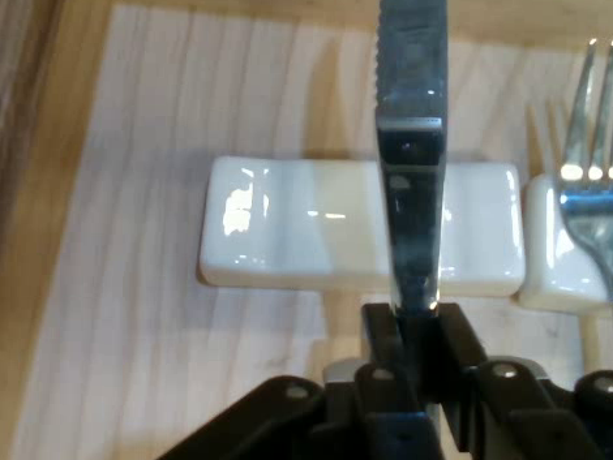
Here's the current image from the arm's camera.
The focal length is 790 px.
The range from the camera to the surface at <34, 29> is 18.5 cm.
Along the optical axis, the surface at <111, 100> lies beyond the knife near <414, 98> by 15.7 cm.
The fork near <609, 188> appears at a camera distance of 25.3 cm.
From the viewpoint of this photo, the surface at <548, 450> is 10.8 cm away.
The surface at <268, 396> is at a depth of 13.4 cm.
